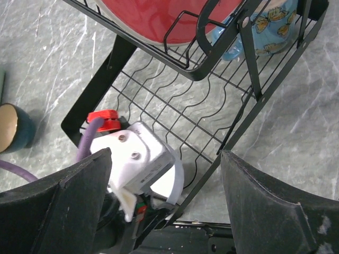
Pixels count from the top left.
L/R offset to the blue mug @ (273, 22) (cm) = right: 13.1
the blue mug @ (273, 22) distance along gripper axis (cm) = 20.5
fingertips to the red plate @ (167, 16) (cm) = 9.6
